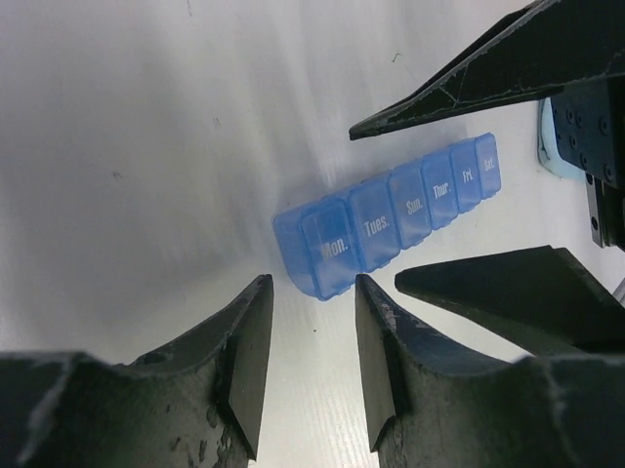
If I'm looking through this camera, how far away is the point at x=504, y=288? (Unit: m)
0.152 metres

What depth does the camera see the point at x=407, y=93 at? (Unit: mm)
225 millimetres

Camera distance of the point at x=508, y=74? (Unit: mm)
100 millimetres

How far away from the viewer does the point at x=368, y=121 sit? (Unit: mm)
151 millimetres

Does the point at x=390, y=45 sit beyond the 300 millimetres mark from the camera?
Nope

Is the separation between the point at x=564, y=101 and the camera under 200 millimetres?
Yep

